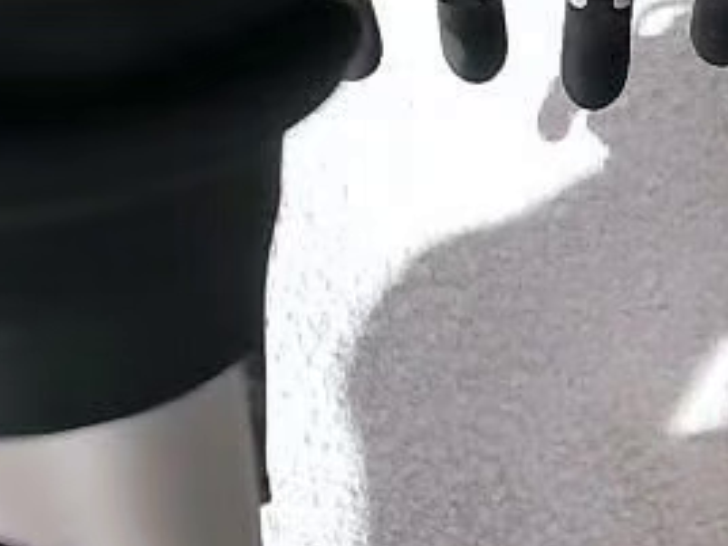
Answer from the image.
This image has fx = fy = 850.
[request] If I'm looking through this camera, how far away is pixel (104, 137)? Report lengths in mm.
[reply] 65
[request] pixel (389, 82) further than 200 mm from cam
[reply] Yes.
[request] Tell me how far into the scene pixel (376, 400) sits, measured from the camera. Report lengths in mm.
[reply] 336
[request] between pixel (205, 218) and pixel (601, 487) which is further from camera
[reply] pixel (601, 487)
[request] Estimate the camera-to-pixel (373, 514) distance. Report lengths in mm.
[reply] 336
